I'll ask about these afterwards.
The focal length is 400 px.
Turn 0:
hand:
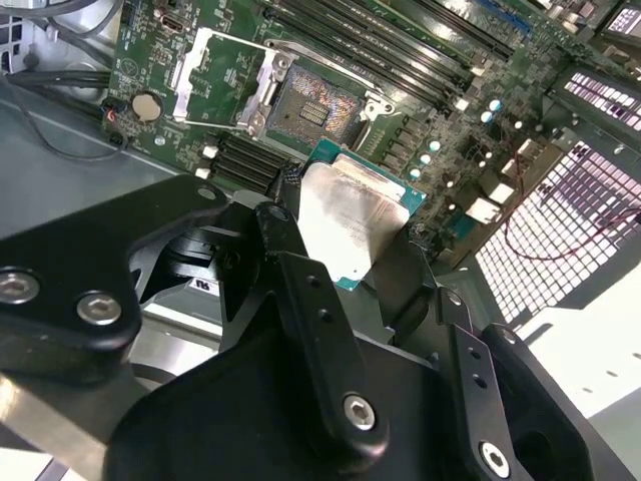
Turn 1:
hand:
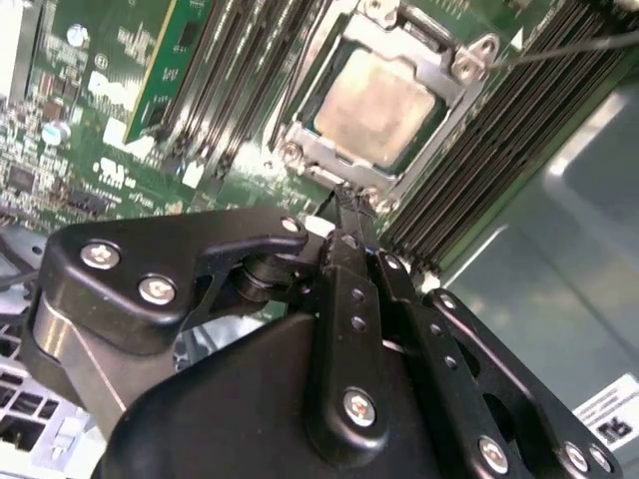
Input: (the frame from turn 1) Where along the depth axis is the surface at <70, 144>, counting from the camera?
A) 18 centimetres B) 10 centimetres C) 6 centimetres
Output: A)
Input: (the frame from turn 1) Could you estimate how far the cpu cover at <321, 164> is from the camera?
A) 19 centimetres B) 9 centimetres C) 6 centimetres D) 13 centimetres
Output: A)
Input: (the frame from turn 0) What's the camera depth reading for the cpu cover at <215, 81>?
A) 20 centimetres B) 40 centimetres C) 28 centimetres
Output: C)
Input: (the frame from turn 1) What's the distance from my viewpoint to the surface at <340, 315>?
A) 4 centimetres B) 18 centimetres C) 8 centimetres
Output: C)
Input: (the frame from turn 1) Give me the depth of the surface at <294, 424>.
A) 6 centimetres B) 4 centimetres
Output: A)
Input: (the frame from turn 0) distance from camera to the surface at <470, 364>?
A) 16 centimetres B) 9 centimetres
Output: B)
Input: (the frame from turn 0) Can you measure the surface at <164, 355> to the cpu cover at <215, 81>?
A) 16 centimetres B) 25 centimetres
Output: B)
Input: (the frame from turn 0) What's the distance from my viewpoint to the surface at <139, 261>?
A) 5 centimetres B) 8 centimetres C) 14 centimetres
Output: B)
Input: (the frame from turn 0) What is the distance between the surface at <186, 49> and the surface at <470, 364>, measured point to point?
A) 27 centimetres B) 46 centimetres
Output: A)
